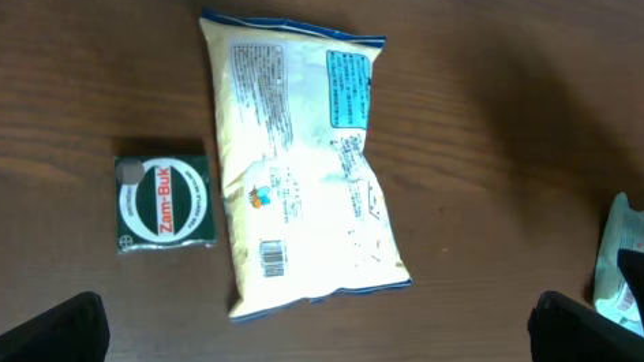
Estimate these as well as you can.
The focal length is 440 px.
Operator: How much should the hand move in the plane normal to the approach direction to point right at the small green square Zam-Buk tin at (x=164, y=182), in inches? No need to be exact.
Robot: Left by 4in, then down by 3in.
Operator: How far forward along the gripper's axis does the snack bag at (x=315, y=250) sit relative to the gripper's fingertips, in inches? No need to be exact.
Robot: 7in.
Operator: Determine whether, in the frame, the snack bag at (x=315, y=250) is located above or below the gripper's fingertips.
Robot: Above.
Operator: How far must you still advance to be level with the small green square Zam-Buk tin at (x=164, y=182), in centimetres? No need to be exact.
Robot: 19cm.
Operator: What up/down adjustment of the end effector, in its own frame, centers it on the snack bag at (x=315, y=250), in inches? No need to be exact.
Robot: Down by 5in.
